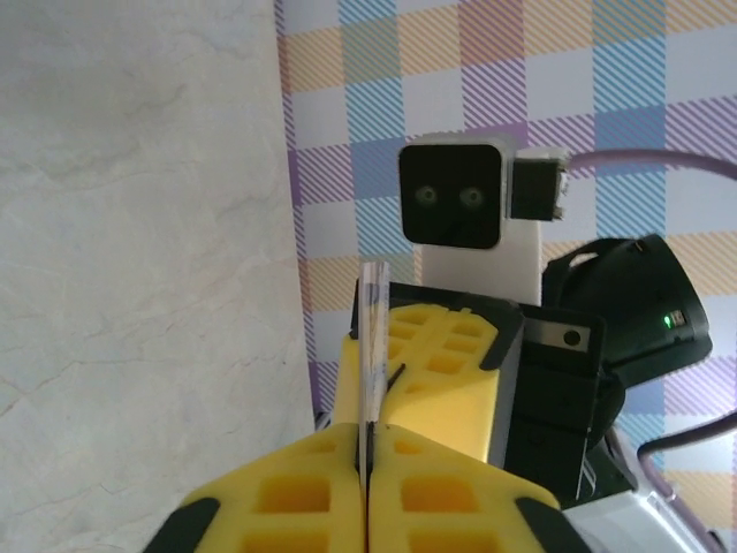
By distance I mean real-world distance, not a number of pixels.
The point at 215,319 and the point at 74,203 sit about 186mm from each other.
From where the picture was taken, the point at 323,191 is about 724mm away.
Given the point at 603,520 and the point at 215,319, the farther one from the lens is the point at 215,319.
Between the point at 311,16 and the point at 385,463, the more distant from the lens is the point at 311,16.
